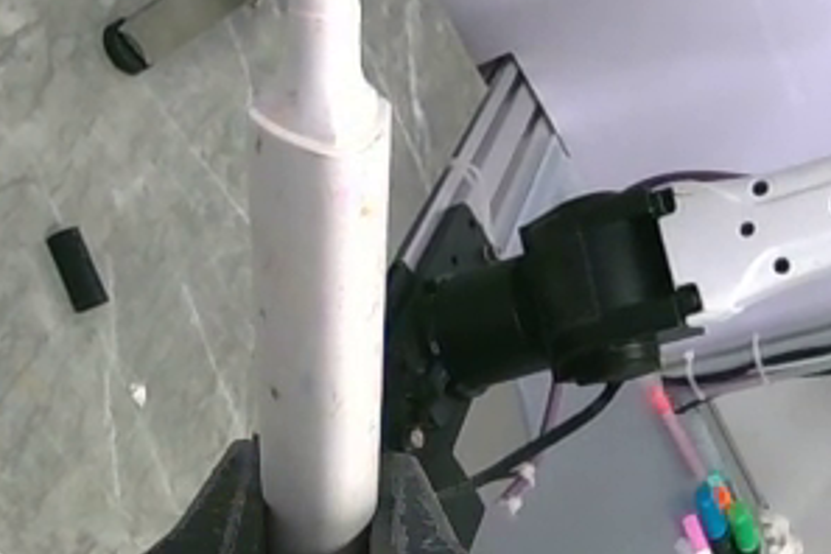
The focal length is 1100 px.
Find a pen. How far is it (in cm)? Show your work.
Pixel: (323, 281)
Edges: (258, 332), (384, 332)
Apparent size = 384 - 258 = 126 px
Physical size ~ 1.2 cm
Distance = focal length * physical size / apparent size = 1100 * 1.2 / 126 = 10.5 cm
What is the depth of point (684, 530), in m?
0.837
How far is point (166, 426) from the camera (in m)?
0.428
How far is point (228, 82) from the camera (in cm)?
51.9
